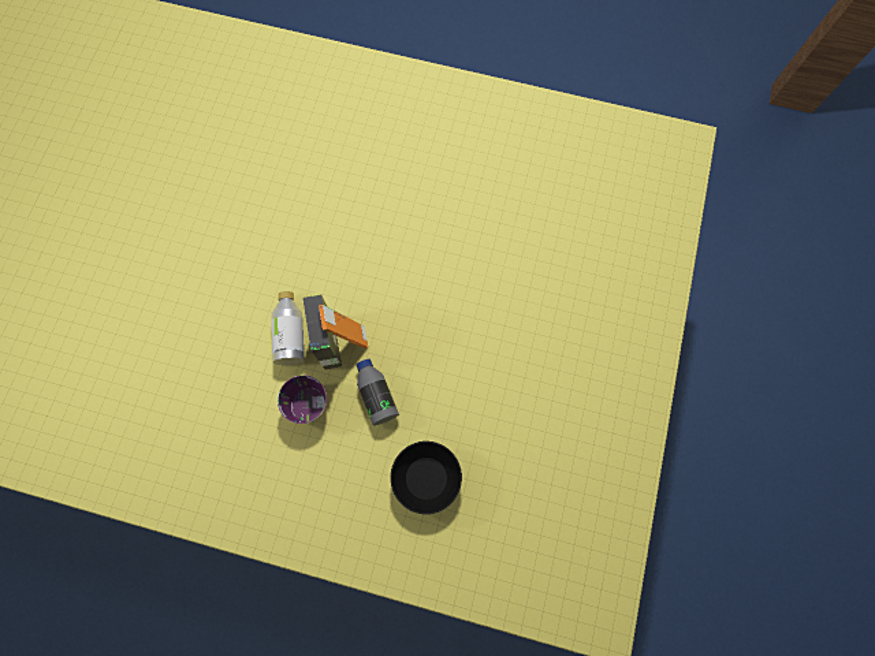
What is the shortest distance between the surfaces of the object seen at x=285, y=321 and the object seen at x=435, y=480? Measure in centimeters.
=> 25.6 centimetres.
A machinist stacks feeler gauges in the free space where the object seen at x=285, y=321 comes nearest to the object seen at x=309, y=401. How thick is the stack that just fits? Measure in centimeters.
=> 3.9 centimetres.
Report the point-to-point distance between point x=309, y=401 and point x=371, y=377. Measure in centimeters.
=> 13.5 centimetres.
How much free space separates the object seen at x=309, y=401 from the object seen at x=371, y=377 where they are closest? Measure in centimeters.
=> 6.0 centimetres.
